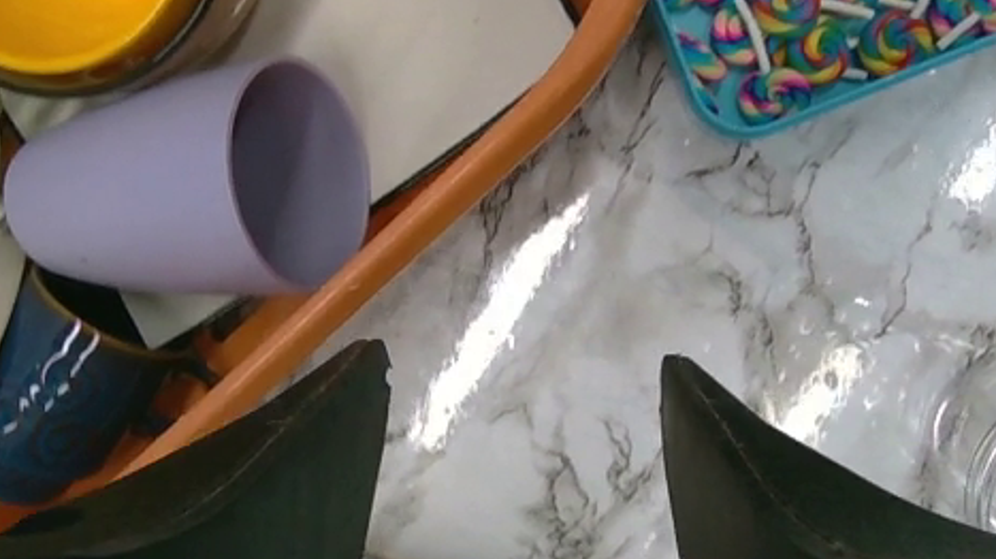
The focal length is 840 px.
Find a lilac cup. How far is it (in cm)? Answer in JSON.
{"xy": [218, 182], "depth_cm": 23.9}
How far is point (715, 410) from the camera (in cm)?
11.2
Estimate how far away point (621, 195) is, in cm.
33.8
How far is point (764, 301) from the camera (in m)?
0.336
